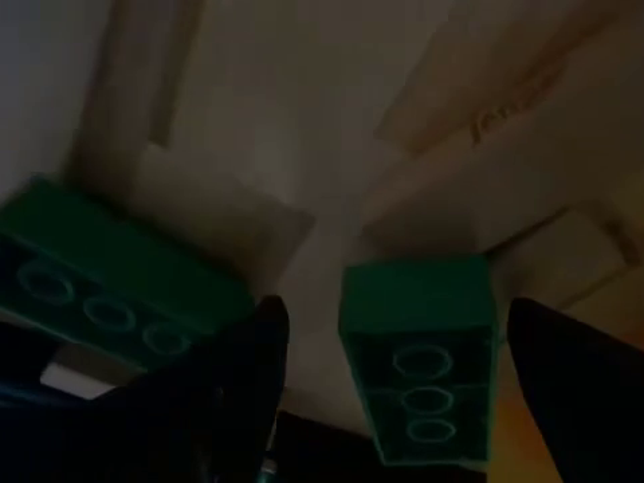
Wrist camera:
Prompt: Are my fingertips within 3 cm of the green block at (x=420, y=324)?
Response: yes

